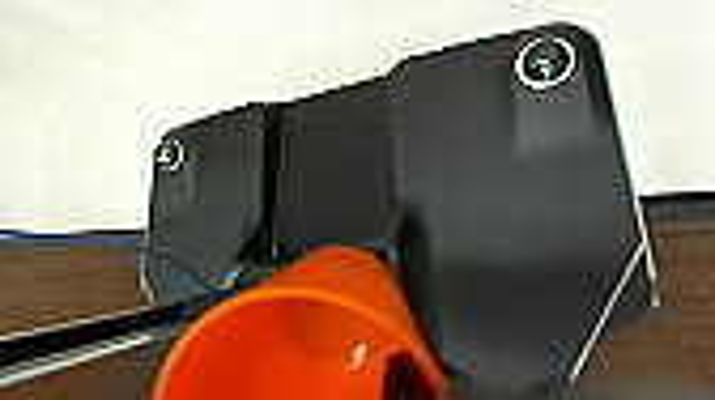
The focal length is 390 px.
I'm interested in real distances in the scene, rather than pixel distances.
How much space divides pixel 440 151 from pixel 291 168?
0.23 metres

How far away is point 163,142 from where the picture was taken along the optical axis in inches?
24.53

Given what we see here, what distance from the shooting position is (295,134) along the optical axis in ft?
1.91

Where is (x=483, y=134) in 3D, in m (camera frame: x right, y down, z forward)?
(0.138, -0.072, 0.421)

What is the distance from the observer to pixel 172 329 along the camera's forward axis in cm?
25.4

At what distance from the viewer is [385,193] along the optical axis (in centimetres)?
48.0

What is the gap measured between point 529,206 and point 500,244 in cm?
4.9

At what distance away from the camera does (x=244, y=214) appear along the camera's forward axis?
21.20 inches

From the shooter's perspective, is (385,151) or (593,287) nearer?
(593,287)

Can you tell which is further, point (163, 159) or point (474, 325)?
point (163, 159)

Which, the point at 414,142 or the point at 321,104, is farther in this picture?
the point at 321,104

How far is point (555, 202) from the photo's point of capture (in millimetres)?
382

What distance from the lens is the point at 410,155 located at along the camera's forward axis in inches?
17.60

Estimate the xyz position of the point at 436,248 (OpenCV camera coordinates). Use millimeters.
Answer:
(85, 53, 411)

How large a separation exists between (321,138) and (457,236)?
253mm

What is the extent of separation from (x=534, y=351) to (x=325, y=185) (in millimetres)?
316

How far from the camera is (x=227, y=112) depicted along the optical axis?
1.957 ft
